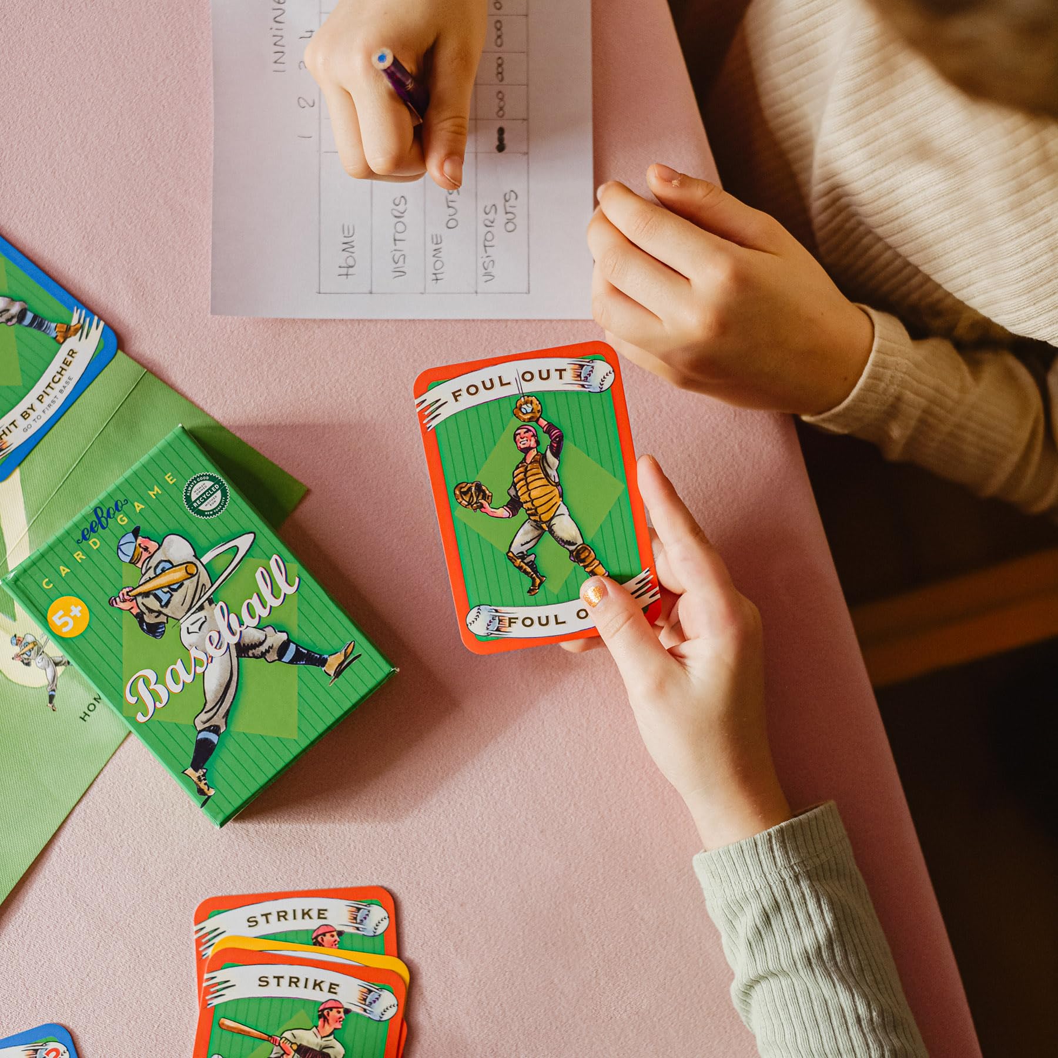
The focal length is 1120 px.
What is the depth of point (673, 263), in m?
0.364
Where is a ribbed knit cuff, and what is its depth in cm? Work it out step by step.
Pixel: (772, 853)
Opposite edges: (699, 881), (842, 823)
Apparent size = sqrt((842 - 699)^2 + (881 - 823)^2) = 154 px
Actual size ≈ 4.9 cm
Distance = focal length * actual size / apparent size = 1120 * 4.9 / 154 = 35.6 cm
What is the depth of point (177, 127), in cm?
38.3
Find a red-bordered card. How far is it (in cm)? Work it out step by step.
Pixel: (533, 492)
Opposite edges: (523, 354), (546, 642)
Apparent size = sqrt((546 - 523)^2 + (642 - 354)^2) = 289 px
Actual size ≈ 9.4 cm
Distance = focal length * actual size / apparent size = 1120 * 9.4 / 289 = 36.4 cm
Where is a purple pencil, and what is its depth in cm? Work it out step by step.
Pixel: (402, 83)
Opposite edges: (378, 49), (424, 113)
Apparent size = sqrt((424 - 378)^2 + (113 - 49)^2) = 79 px
Actual size ≈ 2.5 cm
Distance = focal length * actual size / apparent size = 1120 * 2.5 / 79 = 35.4 cm
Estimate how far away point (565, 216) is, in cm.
38.9
